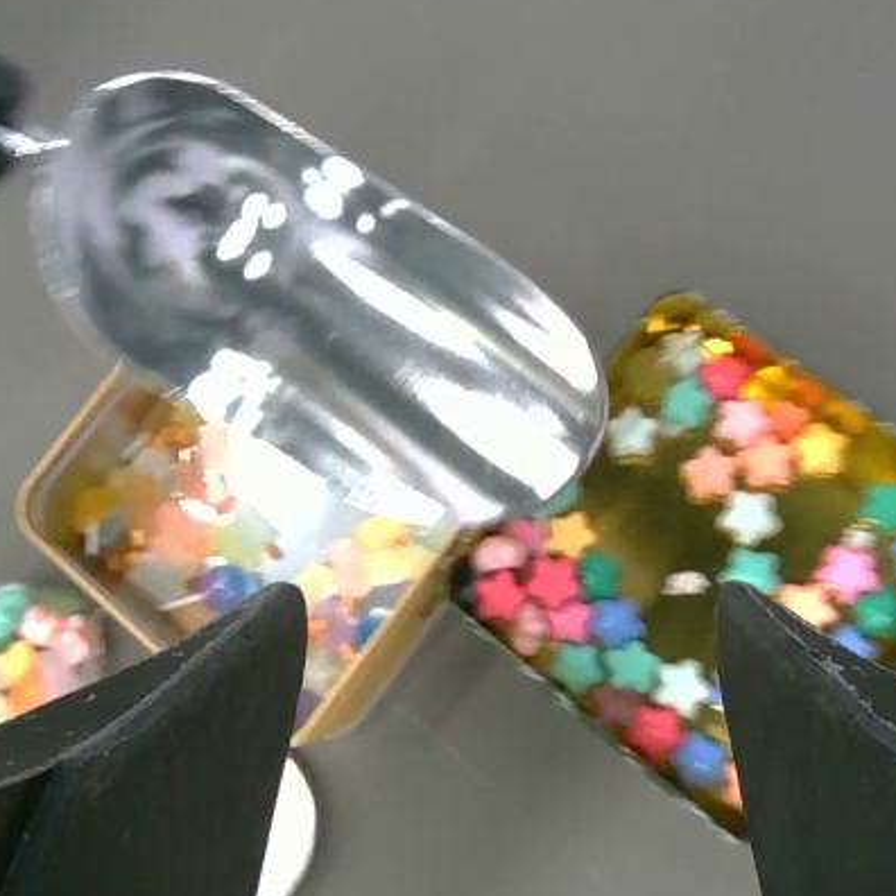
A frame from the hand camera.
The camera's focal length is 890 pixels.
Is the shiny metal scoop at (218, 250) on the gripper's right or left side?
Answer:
Left for the shiny metal scoop at (218, 250).
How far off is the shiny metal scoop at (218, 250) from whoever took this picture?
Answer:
7.0 inches or so.
